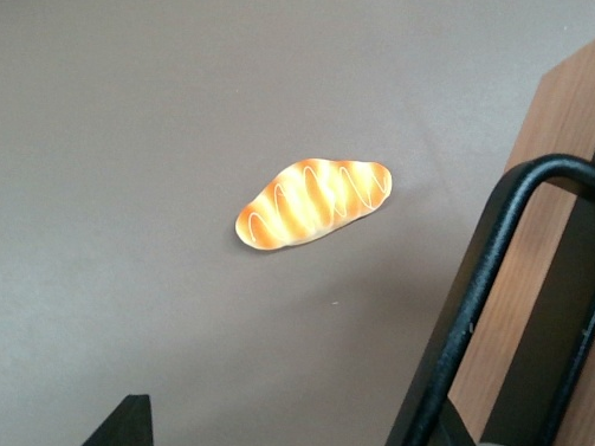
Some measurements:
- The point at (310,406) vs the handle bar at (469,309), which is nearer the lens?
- Between the handle bar at (469,309) and the point at (310,406), the nearer to the camera turns out to be the handle bar at (469,309).
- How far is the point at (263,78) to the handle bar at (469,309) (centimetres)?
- Between the point at (263,78) and the handle bar at (469,309), the distance is 33.9cm.
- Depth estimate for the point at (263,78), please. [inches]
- The distance from the camera to the point at (263,78) is 16.3in.
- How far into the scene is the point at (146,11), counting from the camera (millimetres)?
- The distance from the camera to the point at (146,11) is 418mm.
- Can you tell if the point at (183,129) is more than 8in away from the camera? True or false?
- True
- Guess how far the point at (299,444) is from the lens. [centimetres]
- Relative to the camera, the point at (299,444) sits at a depth of 39.3cm.
